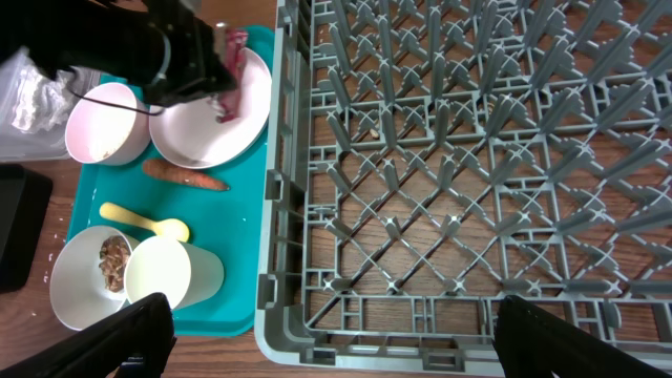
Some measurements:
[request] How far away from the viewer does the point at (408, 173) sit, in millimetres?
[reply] 383 millimetres
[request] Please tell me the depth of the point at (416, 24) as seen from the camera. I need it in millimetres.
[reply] 428 millimetres
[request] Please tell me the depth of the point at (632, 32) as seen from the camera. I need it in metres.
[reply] 0.283 metres
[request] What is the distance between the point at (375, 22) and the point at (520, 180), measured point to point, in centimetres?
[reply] 25.7 centimetres
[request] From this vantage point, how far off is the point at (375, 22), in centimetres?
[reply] 42.9 centimetres
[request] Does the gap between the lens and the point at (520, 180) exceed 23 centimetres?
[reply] yes
